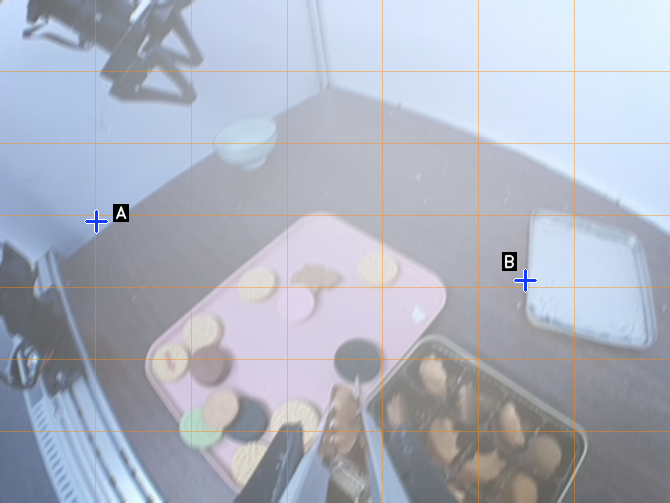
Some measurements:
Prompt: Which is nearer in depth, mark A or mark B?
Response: mark B

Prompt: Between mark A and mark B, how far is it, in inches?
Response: 28.6 in

